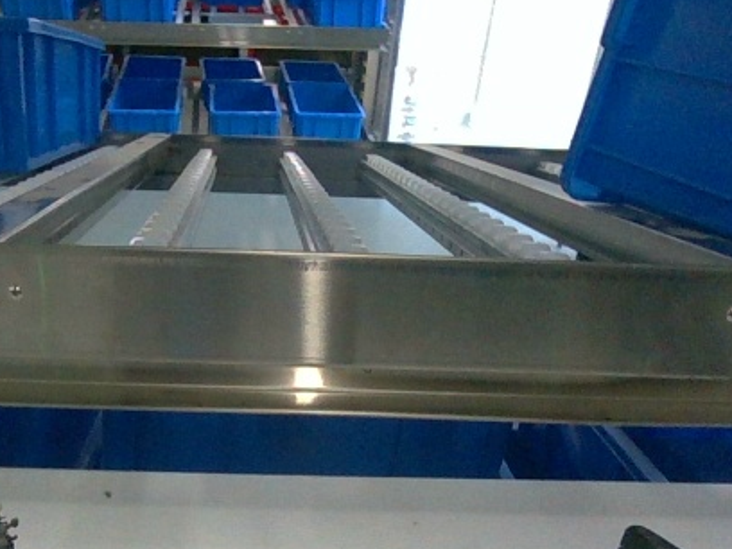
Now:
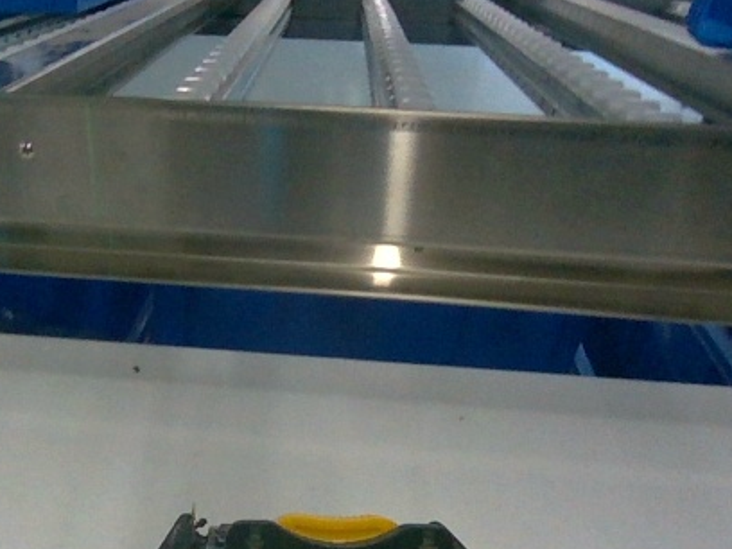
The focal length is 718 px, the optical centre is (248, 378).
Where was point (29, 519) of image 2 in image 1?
out of view
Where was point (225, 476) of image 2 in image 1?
out of view
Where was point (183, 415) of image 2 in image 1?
[157, 535]
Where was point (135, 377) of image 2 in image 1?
[106, 502]
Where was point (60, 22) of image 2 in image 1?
[7, 179]
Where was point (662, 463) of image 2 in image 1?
out of view
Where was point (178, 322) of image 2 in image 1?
[127, 452]
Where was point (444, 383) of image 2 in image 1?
[395, 492]
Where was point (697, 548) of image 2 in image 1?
out of view
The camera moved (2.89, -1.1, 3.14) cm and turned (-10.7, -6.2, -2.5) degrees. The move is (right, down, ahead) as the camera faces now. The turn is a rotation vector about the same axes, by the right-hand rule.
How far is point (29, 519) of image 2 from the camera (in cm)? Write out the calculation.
In image 1: out of view, so can't triangulate
Depth ~ 37.6 cm
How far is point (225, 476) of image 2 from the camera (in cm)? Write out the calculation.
In image 1: out of view, so can't triangulate
Depth ~ 39.8 cm
